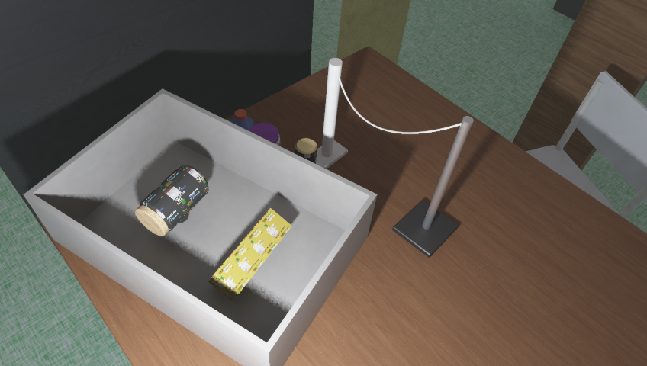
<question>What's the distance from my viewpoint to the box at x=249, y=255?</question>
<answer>1.033 m</answer>
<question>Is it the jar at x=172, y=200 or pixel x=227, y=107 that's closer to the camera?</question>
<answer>The jar at x=172, y=200</answer>
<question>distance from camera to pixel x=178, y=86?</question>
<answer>1.596 m</answer>
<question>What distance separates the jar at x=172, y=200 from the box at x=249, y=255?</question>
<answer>0.206 m</answer>
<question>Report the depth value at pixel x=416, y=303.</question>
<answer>1.066 m</answer>
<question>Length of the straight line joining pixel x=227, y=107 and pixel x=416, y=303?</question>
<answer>1.088 m</answer>
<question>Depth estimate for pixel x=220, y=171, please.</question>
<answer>1.265 m</answer>
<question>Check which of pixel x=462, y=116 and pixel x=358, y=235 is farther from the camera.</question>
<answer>Pixel x=462, y=116</answer>
